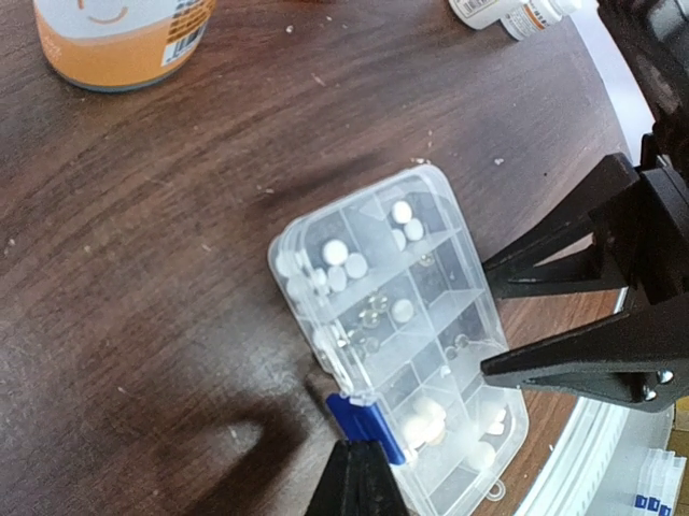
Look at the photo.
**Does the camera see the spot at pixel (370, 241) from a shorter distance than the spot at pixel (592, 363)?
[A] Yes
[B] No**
[B] No

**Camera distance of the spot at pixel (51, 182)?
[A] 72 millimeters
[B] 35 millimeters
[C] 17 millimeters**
[A] 72 millimeters

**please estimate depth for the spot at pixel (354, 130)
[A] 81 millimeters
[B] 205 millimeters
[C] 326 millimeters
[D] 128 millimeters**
[D] 128 millimeters

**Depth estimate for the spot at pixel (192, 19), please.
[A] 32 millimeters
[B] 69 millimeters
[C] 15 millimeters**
[B] 69 millimeters

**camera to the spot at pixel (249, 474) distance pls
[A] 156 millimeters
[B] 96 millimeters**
[B] 96 millimeters

